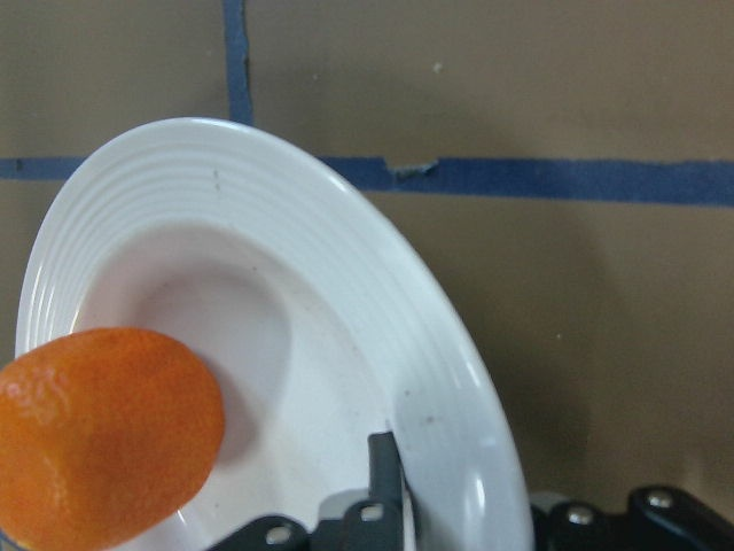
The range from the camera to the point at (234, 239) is 15.3 centimetres.
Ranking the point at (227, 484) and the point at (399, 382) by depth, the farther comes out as the point at (227, 484).
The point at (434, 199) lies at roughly 15.1 centimetres from the camera.
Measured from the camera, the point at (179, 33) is 18.5 centimetres away.
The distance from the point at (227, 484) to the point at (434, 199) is 13.5 centimetres.
